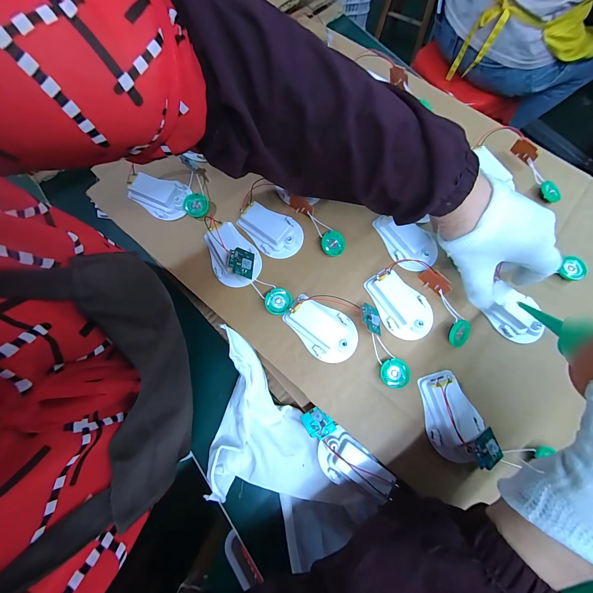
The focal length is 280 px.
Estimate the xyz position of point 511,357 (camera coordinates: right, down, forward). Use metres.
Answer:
(0.230, 0.065, 0.298)

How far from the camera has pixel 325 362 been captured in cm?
28.9

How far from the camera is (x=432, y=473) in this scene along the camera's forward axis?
25.9 cm

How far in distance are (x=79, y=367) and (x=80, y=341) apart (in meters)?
0.017

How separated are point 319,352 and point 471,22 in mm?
925

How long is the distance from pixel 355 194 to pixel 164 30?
167mm

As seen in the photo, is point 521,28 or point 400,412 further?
point 521,28

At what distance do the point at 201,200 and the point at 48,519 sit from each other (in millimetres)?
301

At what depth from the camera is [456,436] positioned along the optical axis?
0.828ft

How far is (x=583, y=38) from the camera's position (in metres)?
0.652

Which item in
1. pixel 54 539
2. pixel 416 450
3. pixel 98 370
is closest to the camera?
pixel 54 539

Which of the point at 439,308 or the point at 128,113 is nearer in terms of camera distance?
the point at 128,113

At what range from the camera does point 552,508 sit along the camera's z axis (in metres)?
0.151

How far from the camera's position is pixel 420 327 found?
11.39 inches

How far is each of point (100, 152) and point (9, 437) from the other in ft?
0.553

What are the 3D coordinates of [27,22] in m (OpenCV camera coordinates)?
(-0.120, -0.122, 0.124)

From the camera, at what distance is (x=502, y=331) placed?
294 mm

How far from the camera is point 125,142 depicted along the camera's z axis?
0.574 ft

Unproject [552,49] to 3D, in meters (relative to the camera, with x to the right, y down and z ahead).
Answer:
(0.594, -0.573, 0.647)

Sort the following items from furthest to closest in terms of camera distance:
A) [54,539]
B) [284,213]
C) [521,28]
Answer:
[521,28] > [284,213] > [54,539]

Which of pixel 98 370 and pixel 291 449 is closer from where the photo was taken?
pixel 98 370

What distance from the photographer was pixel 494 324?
29.7 centimetres

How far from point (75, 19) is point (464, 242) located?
0.946ft
